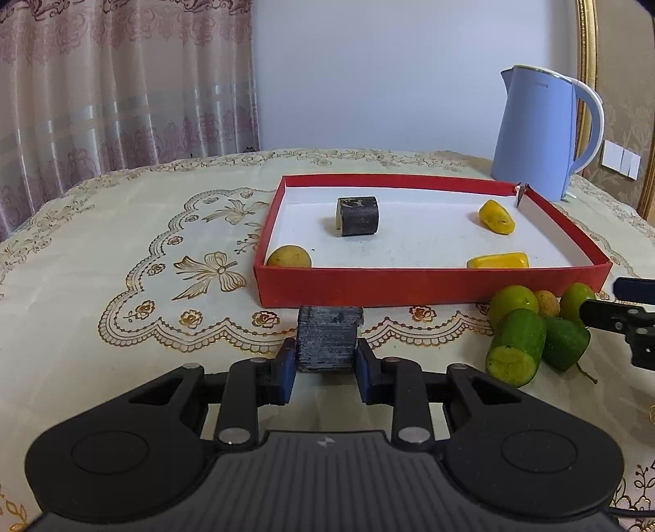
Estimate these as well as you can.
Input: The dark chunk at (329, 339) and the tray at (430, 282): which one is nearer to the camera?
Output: dark chunk
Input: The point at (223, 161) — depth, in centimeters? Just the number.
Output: 53.3
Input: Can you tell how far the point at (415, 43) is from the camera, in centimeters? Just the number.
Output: 88.1
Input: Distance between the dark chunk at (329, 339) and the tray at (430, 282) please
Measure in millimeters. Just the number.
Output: 89
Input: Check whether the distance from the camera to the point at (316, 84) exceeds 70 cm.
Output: Yes.
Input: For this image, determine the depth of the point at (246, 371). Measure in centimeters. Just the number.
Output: 9.0
